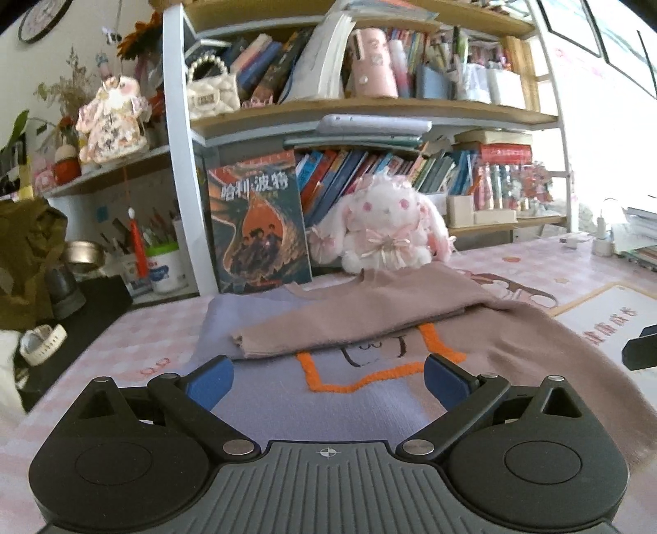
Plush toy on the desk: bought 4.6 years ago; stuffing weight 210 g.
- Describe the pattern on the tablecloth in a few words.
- Pink and white checks
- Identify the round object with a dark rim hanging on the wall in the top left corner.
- It appears to be a wall clock.
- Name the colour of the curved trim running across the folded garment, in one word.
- Orange
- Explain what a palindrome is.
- A palindrome is a word or phrase that reads the same forwards and backwards.
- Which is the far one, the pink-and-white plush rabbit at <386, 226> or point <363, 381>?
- the pink-and-white plush rabbit at <386, 226>
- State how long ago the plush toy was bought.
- 4.6 years ago
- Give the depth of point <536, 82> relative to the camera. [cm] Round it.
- 58 centimetres
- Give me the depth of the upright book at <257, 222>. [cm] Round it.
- 50 centimetres
